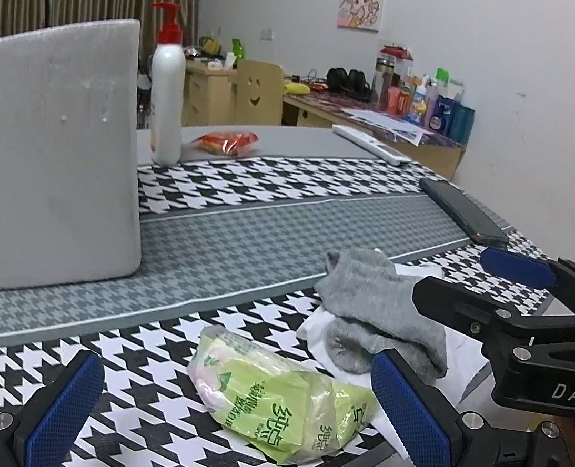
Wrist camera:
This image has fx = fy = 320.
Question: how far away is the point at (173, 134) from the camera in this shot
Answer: about 0.35 meters

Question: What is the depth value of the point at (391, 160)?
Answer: about 0.53 meters

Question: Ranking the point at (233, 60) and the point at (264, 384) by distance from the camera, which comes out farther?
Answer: the point at (233, 60)

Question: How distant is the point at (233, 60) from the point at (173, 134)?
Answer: about 1.70 meters

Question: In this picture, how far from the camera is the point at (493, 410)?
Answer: about 0.16 meters

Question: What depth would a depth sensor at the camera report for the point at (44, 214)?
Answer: about 0.15 meters

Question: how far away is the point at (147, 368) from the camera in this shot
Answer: about 0.15 meters

